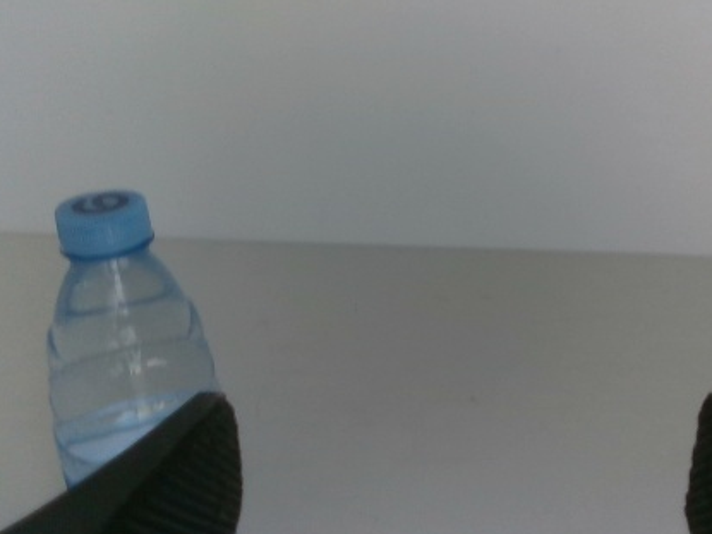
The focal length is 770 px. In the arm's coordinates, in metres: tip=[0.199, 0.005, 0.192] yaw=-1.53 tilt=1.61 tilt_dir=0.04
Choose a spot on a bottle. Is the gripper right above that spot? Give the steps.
Bottle: at (124, 349)
Going straight down, the gripper lands: below the image
Error right in the image ≈ -0.123 m
Error up in the image ≈ 0.163 m
Image right, in the arm's axes = (cos(yaw), sin(yaw)) = (cos(-1.53), sin(-1.53)) = (0.041, -0.999)
Image up, in the arm's axes = (-sin(yaw), cos(yaw)) = (0.999, 0.041)
Move = error right * image right + error up * image up = -0.123 * (0.041, -0.999) + 0.163 * (0.999, 0.041) = (0.158, 0.130) m
Target = tip + move = (0.199, 0.005) + (0.158, 0.130) = (0.357, 0.135) m
Distance to move = sqrt(0.158^2 + 0.130^2) = 0.205 m
Lined up (within 0.02 m)? 0.205 >= 0.02, so no
